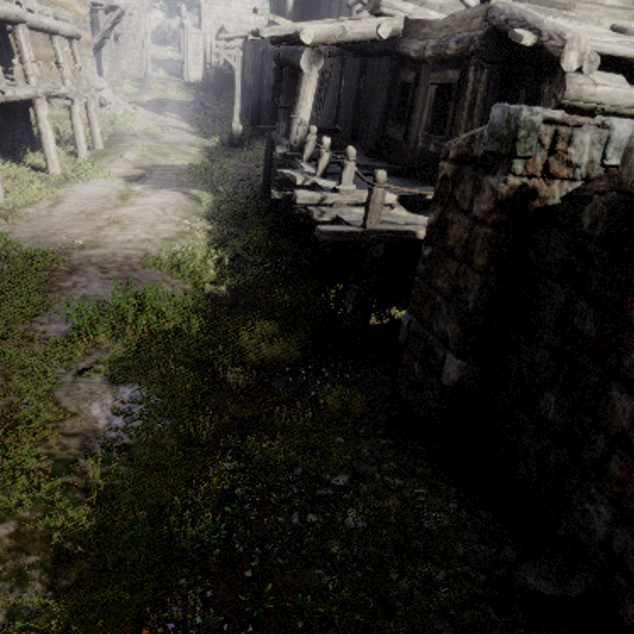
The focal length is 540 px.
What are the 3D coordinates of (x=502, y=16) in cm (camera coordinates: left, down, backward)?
(-292, -470, -875)

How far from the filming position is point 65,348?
7.20m

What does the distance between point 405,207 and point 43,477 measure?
277 inches

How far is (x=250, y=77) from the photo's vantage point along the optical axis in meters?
40.4

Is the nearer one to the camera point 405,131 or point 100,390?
point 100,390

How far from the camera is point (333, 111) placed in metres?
19.2

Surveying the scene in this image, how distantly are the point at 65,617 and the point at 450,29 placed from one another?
36.3 ft

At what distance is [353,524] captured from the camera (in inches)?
193

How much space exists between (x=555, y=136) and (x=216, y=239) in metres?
9.85

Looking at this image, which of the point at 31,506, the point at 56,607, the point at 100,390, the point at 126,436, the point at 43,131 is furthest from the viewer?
the point at 43,131

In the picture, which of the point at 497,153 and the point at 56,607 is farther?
the point at 497,153

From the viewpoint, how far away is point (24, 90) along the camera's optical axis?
1685cm

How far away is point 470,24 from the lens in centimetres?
976

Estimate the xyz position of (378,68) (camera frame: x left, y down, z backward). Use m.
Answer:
(-1.62, -6.44, -14.52)

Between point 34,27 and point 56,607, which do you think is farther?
point 34,27

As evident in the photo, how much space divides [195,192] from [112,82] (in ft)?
130

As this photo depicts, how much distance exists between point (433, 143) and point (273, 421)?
22.9 ft

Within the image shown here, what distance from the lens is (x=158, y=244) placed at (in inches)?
475

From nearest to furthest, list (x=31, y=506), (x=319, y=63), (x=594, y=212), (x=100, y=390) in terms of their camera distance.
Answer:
(x=594, y=212)
(x=31, y=506)
(x=100, y=390)
(x=319, y=63)

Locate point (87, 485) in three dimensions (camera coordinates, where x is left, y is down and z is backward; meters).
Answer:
(2.05, 1.52, -4.80)

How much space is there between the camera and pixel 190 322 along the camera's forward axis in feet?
27.4

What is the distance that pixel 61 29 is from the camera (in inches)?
867

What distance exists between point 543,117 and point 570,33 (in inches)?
153
